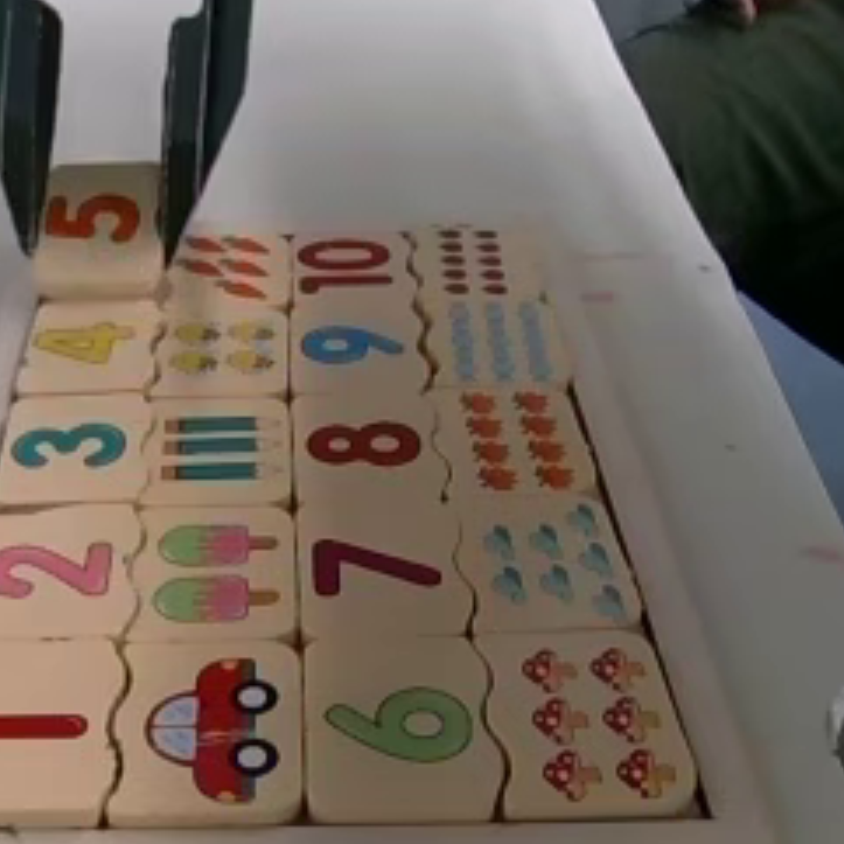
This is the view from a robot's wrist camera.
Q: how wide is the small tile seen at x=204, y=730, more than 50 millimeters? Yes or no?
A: no
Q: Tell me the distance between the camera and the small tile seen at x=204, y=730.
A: 209 millimeters
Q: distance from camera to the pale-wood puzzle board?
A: 231 millimeters
